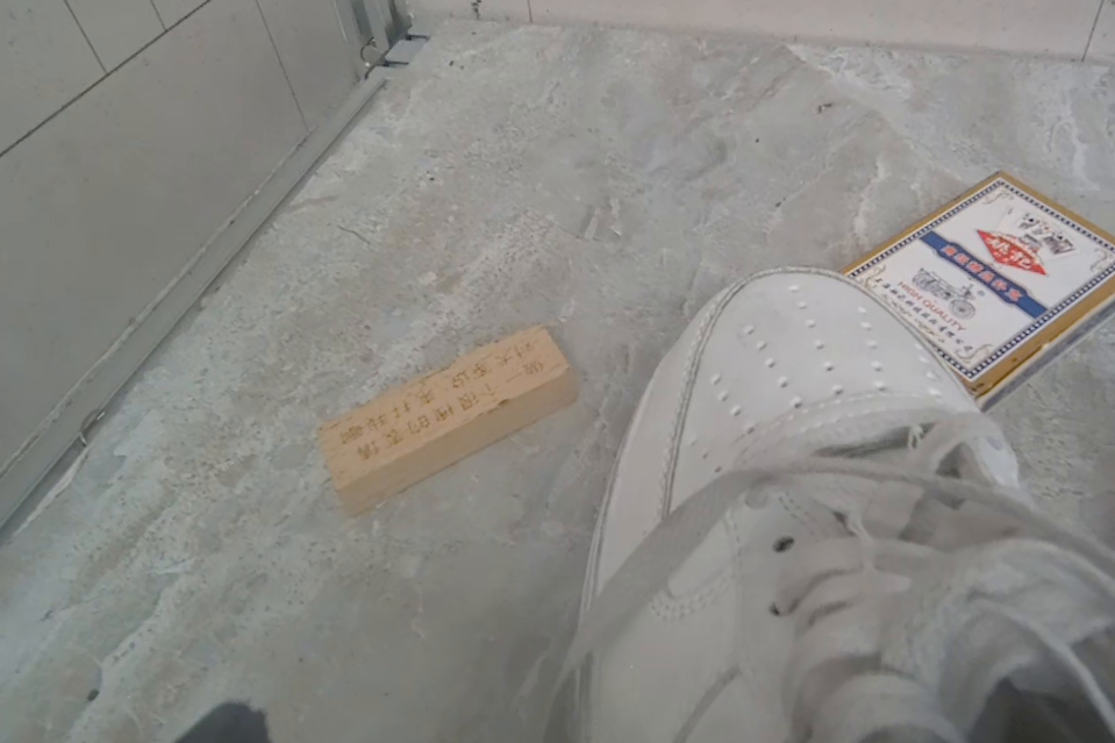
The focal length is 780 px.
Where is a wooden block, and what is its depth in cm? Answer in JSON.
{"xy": [447, 415], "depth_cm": 22.9}
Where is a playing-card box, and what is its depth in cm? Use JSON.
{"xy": [996, 277], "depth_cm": 25.4}
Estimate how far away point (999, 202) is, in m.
0.281
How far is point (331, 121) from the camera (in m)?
0.378
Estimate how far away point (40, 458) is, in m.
0.250
